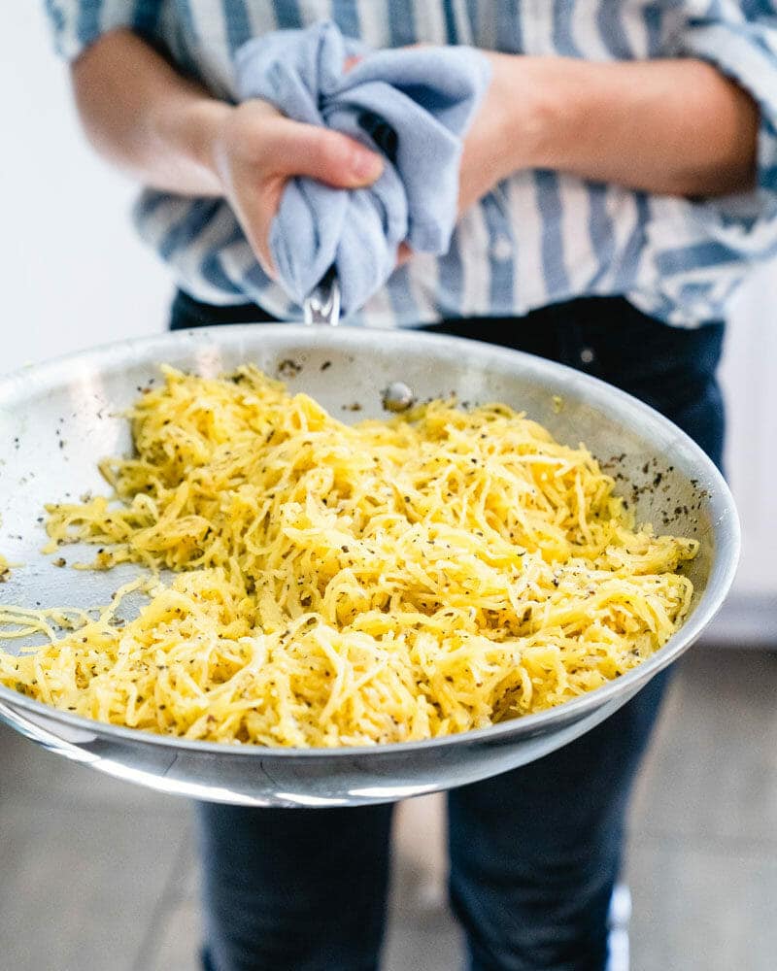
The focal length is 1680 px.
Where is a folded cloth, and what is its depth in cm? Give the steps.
Pixel: (382, 121)
Endpoints: (358, 308), (370, 51)
Span in the image = sqrt((370 - 358)^2 + (308 - 51)^2) = 257 px
Real span: about 13.8 cm
Distance from the camera = focal length * real span / span in the image = 1680 * 13.8 / 257 = 90.2 cm
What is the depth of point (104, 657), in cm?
76.8
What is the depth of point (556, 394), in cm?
91.8
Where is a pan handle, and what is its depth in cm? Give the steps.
Pixel: (324, 301)
Endpoints: (318, 323), (333, 264)
Span in the image = sqrt((333 - 318)^2 + (323 - 264)^2) = 61 px
Real span: about 3.4 cm
Distance from the camera = focal length * real span / span in the image = 1680 * 3.4 / 61 = 93.6 cm
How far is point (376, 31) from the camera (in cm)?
101.3
